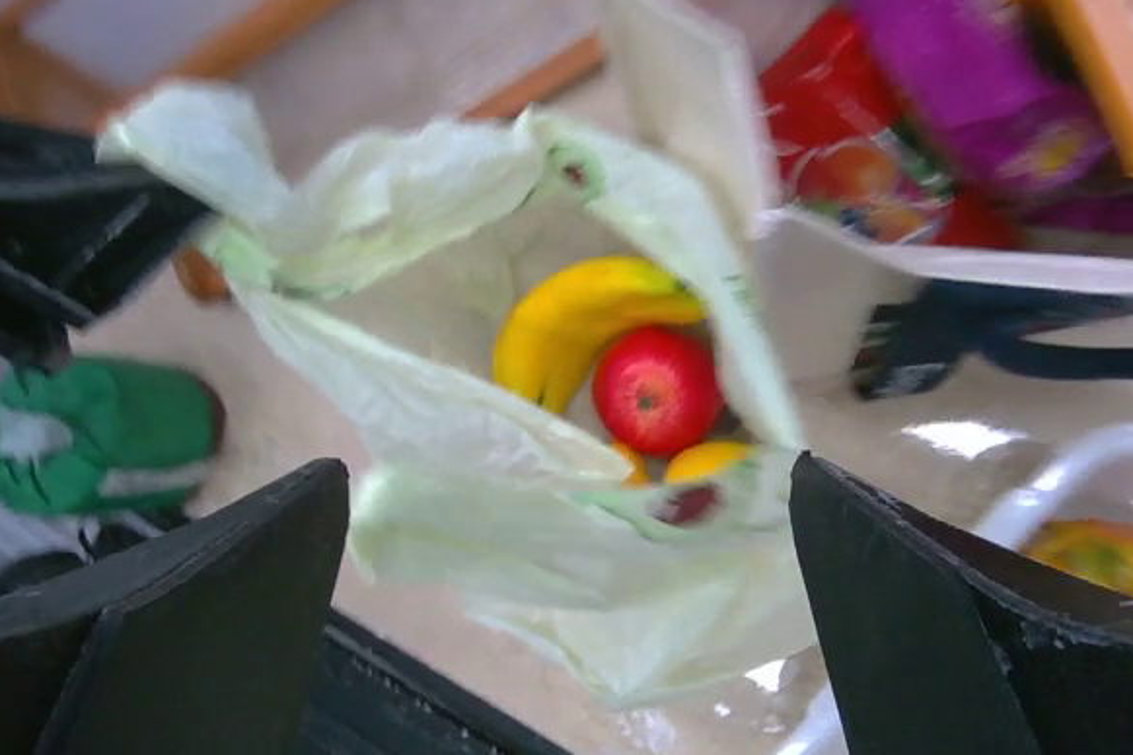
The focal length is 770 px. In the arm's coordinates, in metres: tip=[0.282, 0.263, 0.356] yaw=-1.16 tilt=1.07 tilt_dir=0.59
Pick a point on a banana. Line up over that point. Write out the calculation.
Banana: pixel (569, 316)
Going straight down, the gripper lands at: (689, 487)
Offset right in the picture ≈ -0.087 m
Offset up in the picture ≈ 0.100 m
Picture right, in the arm's axes = (cos(yaw), sin(yaw)) = (cos(-1.16), sin(-1.16)) = (0.399, -0.917)
Picture up, in the arm's axes = (-sin(yaw), cos(yaw)) = (0.917, 0.399)
Move = offset right × picture right + offset up × picture up = -0.087 × (0.399, -0.917) + 0.100 × (0.917, 0.399) = (0.057, 0.120) m
Target = tip + move = (0.282, 0.263) + (0.057, 0.120) = (0.339, 0.383) m
Distance to move = √(0.057² + 0.120²) = 0.133 m
Lined up before moving (within 0.02 m)? 0.133 ≥ 0.02, so no
